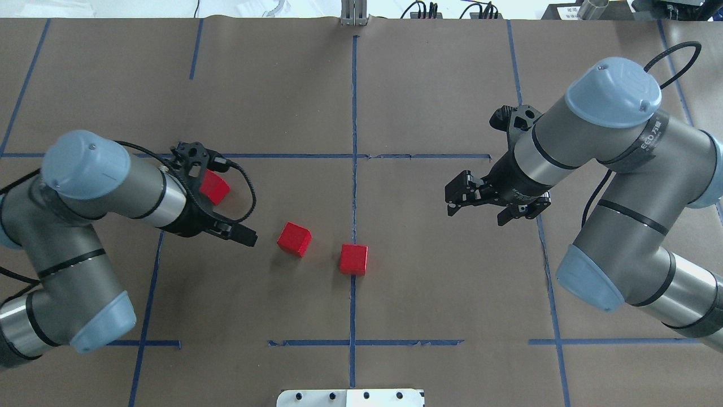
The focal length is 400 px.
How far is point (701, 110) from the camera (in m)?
0.943
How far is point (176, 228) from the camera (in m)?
0.568
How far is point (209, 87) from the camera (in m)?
0.956
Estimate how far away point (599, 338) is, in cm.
76.4
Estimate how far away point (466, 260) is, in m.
0.817
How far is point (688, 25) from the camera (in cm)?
103.9
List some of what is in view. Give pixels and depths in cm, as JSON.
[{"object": "aluminium frame post", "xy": [352, 12], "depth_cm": 99.2}]
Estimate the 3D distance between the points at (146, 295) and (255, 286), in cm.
21.6
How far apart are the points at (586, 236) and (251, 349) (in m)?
0.605
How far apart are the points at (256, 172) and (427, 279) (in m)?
0.438
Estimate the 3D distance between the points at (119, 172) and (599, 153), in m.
0.535
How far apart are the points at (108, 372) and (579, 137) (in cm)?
86.0
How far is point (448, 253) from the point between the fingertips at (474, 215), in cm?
17.3
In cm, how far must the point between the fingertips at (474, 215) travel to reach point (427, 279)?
19.5
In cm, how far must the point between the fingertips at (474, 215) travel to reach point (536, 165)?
19.9
